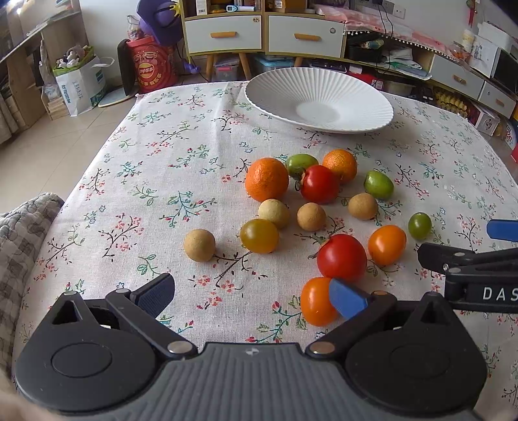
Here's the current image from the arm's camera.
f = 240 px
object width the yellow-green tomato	3.1 cm.
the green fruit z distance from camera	23.0 cm.
